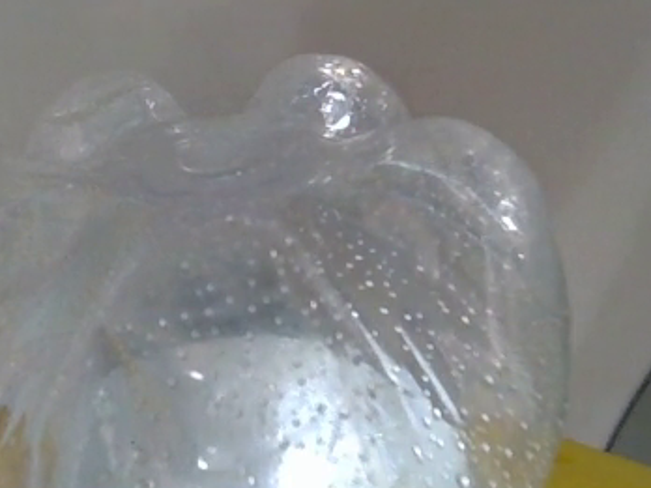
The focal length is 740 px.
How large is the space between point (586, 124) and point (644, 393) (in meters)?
0.069

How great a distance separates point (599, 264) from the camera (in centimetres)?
16.2

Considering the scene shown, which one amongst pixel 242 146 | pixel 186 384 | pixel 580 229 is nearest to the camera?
pixel 186 384

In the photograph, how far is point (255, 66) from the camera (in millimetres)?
116

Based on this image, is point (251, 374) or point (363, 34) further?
point (363, 34)

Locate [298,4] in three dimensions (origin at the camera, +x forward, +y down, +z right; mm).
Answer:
(115, -38, -4)

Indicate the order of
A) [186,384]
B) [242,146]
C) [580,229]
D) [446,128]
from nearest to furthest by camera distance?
[186,384]
[242,146]
[446,128]
[580,229]

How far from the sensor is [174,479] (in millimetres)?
62

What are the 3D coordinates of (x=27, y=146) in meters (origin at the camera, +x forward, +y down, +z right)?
(0.105, -0.014, -0.045)

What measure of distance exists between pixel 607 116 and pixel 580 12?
0.073 feet

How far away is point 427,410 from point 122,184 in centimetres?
5.5

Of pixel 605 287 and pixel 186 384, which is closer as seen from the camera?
pixel 186 384

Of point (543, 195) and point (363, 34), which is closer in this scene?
point (363, 34)

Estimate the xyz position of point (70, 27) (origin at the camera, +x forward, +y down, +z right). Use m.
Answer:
(0.102, -0.032, -0.037)

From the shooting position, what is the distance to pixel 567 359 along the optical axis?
0.540 feet

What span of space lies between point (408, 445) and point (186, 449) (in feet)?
0.066

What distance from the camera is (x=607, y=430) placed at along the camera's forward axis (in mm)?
182

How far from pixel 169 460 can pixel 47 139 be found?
0.199 ft

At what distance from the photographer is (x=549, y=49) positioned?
138mm

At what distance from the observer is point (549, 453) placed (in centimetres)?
8.2

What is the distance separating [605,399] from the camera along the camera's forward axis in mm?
178

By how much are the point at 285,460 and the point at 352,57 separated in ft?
0.252

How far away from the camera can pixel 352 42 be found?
0.121 m
